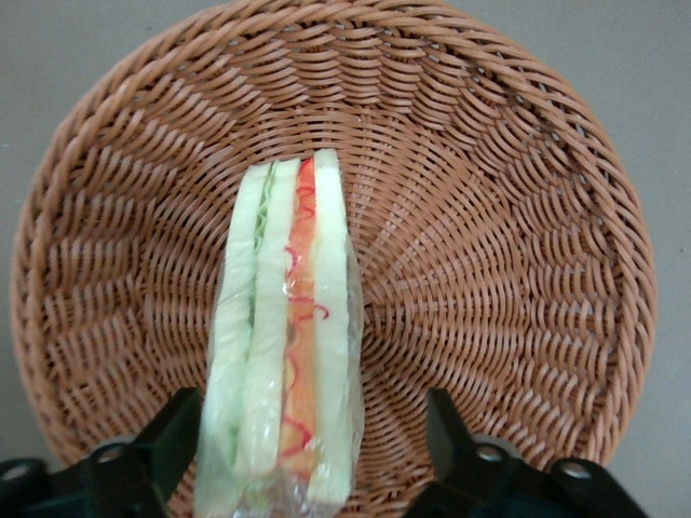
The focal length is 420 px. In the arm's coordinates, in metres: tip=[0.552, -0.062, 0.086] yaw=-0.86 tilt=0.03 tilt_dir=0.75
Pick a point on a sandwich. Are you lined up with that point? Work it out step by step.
Sandwich: pixel (283, 345)
Spot straight below the gripper: (317, 398)
Error right in the image ≈ -0.009 m
Error up in the image ≈ 0.028 m
Image right, in the arm's axes = (cos(yaw), sin(yaw)) = (cos(-0.86), sin(-0.86)) = (0.652, -0.758)
Image up, in the arm's axes = (-sin(yaw), cos(yaw)) = (0.758, 0.652)
Move = error right * image right + error up * image up = -0.009 * (0.652, -0.758) + 0.028 * (0.758, 0.652) = (0.015, 0.025) m
Target = tip + move = (0.552, -0.062) + (0.015, 0.025) = (0.567, -0.037) m
Length of the move = sqrt(0.015^2 + 0.025^2) = 0.029 m
Lined up (within 0.02 m)? 0.029 >= 0.02, so no
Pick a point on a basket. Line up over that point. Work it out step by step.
Basket: pixel (507, 248)
Spot straight below the gripper: (317, 398)
Error right in the image ≈ 0.100 m
Error up in the image ≈ 0.050 m
Image right, in the arm's axes = (cos(yaw), sin(yaw)) = (cos(-0.86), sin(-0.86)) = (0.652, -0.758)
Image up, in the arm's axes = (-sin(yaw), cos(yaw)) = (0.758, 0.652)
Move = error right * image right + error up * image up = 0.100 * (0.652, -0.758) + 0.050 * (0.758, 0.652) = (0.103, -0.043) m
Target = tip + move = (0.552, -0.062) + (0.103, -0.043) = (0.655, -0.105) m
Length of the move = sqrt(0.103^2 + (-0.043)^2) = 0.112 m
Lined up before moving (within 0.02 m)? 0.112 >= 0.02, so no
